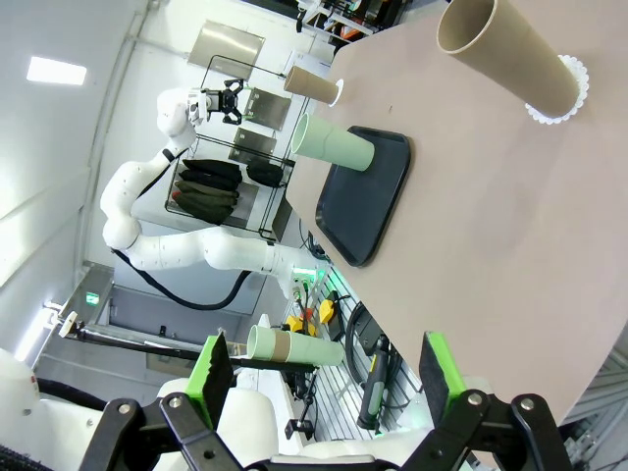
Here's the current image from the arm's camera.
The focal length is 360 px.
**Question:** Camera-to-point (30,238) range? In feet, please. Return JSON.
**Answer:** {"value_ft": 8.8}

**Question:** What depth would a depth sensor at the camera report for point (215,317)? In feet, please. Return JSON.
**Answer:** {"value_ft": 16.3}

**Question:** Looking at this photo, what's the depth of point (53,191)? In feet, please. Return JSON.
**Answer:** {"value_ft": 9.7}

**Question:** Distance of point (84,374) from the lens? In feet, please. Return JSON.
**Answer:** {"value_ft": 8.9}

